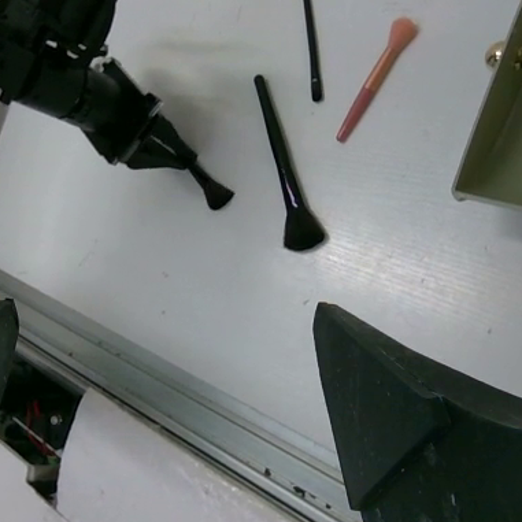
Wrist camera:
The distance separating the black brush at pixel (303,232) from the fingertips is 357 millimeters.
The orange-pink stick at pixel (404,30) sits 463 millimeters from the camera.
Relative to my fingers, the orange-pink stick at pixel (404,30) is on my right.
